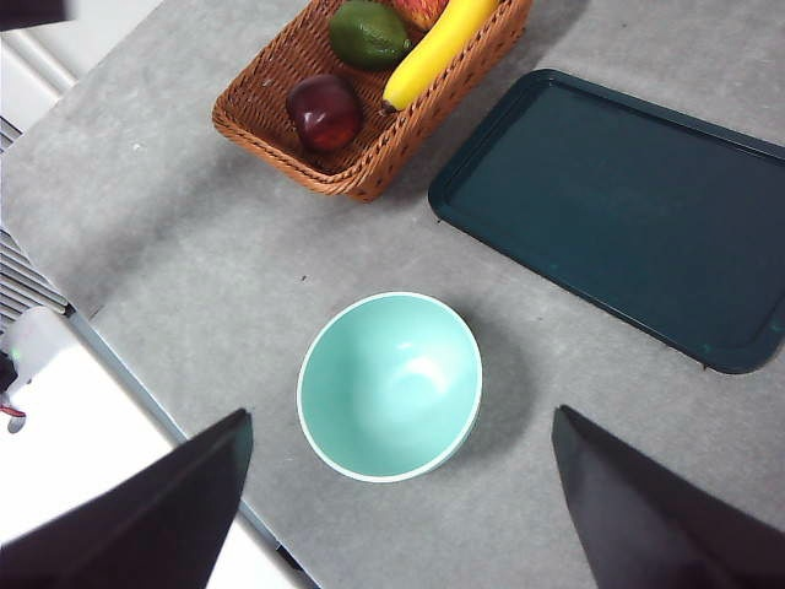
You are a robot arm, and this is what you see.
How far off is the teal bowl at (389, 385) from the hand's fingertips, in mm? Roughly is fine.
Roughly 267 mm.
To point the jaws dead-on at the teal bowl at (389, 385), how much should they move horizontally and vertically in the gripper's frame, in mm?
Left 9 mm, down 129 mm.
